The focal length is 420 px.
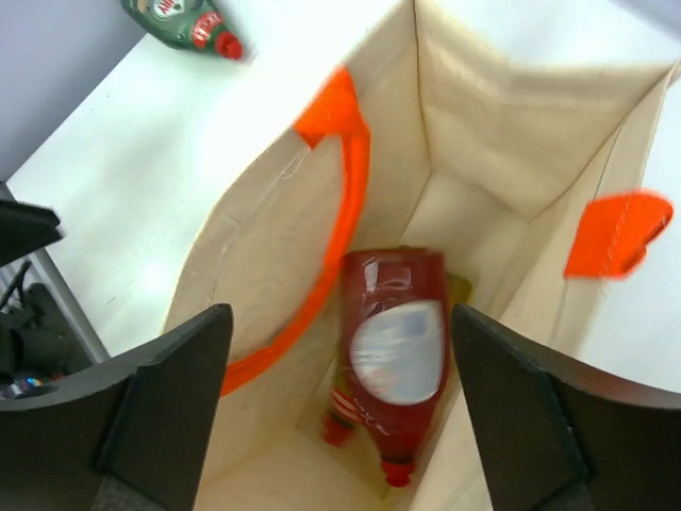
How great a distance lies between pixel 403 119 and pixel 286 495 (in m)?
0.29

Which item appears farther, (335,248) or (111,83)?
(111,83)

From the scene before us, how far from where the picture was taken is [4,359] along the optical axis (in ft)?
1.44

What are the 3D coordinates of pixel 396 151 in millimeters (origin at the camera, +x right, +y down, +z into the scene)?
(40, -83, 320)

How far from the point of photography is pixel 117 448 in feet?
0.25

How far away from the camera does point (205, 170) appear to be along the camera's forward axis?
53.4cm

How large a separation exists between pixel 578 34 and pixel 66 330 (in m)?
0.70

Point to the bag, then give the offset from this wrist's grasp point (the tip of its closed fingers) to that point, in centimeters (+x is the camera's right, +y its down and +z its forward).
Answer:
[267, 245], offset (-4.6, -2.8, 10.7)

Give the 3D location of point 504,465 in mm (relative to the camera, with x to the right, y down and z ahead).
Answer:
(39, 51, 102)

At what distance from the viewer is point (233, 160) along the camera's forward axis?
0.53m

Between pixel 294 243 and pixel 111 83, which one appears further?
pixel 111 83

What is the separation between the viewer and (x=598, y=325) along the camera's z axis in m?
0.39

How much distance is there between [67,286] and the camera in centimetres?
56.8

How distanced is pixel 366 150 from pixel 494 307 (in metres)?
0.22

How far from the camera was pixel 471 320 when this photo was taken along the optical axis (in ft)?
0.42

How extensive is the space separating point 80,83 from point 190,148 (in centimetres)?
23.7

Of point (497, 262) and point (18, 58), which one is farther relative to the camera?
point (18, 58)

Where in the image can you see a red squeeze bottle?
(399, 357)

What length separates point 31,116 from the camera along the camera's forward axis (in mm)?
608
